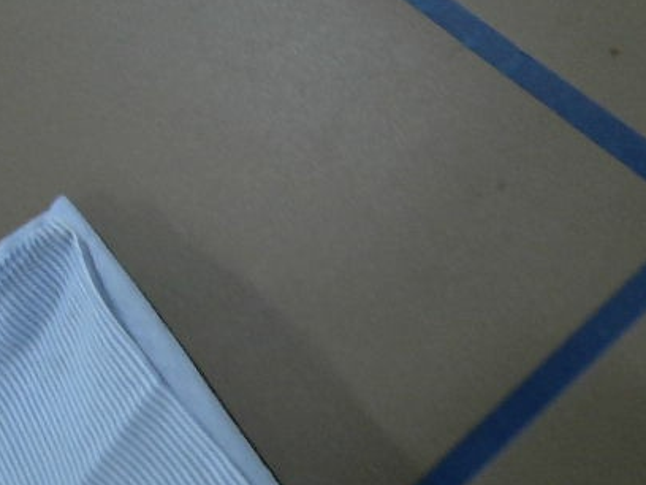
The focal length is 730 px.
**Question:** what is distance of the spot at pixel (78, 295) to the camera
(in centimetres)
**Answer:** 25.2 centimetres.

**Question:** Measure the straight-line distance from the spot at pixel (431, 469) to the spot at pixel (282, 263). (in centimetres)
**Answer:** 8.1 centimetres.

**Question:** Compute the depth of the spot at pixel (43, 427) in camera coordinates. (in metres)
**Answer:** 0.247 metres.

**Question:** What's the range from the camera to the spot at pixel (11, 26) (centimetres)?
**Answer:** 30.4 centimetres.

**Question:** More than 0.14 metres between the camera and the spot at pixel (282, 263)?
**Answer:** Yes.

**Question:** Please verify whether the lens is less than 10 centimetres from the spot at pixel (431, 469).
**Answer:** No.

